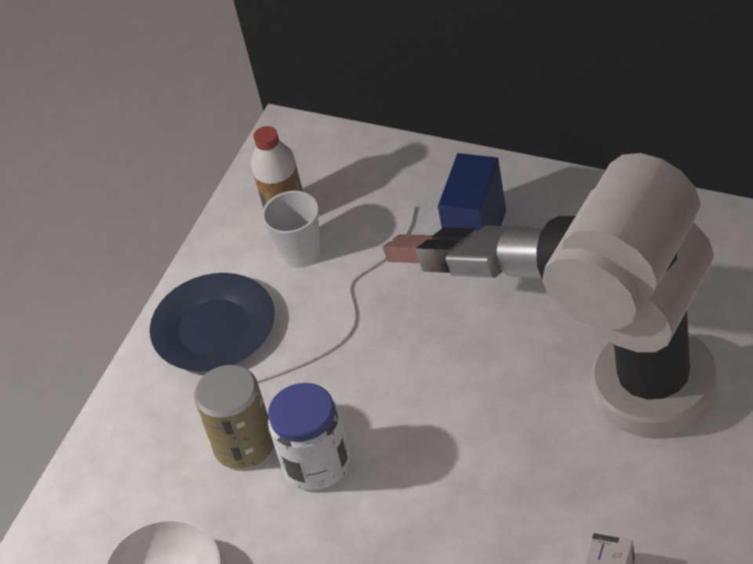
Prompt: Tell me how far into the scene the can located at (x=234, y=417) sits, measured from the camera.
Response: 2.26 metres, roughly.

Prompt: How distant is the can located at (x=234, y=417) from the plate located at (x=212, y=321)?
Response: That's roughly 0.25 metres.

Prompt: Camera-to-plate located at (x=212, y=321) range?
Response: Looks like 2.49 metres.

